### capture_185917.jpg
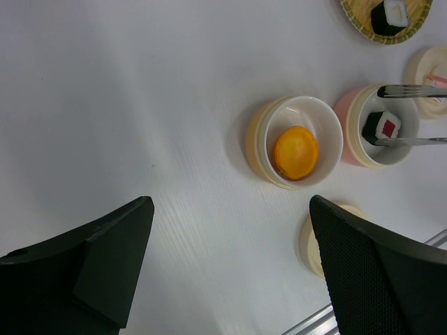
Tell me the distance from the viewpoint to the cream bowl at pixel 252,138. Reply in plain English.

It's about 32.1 cm away.

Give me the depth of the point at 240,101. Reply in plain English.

I'd say 34.6 cm.

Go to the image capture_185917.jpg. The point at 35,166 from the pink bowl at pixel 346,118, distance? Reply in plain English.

Roughly 36.9 cm in a straight line.

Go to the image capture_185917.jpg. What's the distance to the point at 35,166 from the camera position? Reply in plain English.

The camera is 28.0 cm from the point at 35,166.

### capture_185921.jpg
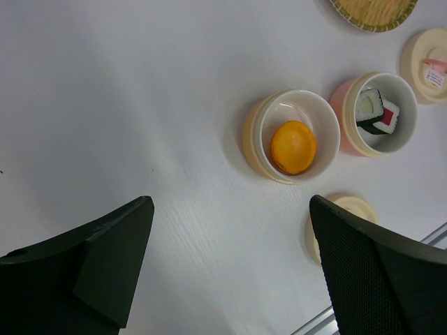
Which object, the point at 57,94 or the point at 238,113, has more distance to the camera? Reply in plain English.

The point at 238,113.

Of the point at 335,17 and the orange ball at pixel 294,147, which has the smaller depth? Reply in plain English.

The orange ball at pixel 294,147 is the nearer one.

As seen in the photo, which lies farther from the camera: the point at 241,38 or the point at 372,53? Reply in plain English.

The point at 372,53 is farther.

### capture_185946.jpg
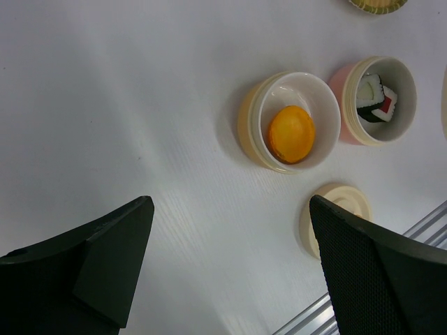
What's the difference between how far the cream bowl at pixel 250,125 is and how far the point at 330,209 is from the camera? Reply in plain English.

Looks like 17.0 cm.

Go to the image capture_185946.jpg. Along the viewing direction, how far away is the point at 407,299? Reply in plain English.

Maybe 6.6 cm.

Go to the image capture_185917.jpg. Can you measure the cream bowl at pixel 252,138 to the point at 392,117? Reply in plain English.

Approximately 21.3 cm.

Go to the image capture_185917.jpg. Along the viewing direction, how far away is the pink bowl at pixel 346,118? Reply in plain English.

Around 35.5 cm.

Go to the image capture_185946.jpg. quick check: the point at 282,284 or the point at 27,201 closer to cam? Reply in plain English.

Going with the point at 27,201.

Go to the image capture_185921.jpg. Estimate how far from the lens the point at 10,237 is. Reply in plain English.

It's 28.4 cm away.

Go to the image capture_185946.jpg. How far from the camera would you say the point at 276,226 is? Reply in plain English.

The point at 276,226 sits about 36.4 cm away.

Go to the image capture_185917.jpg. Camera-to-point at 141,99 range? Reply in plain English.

Roughly 30.8 cm.

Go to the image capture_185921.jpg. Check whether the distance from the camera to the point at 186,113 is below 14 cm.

no

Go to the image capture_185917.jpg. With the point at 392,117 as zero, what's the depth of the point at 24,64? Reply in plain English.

Depth difference is -11.0 cm.

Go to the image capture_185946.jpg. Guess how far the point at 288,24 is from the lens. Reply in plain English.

34.1 cm from the camera.

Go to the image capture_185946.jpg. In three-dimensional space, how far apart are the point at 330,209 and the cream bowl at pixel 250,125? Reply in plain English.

Around 18.3 cm, point to point.

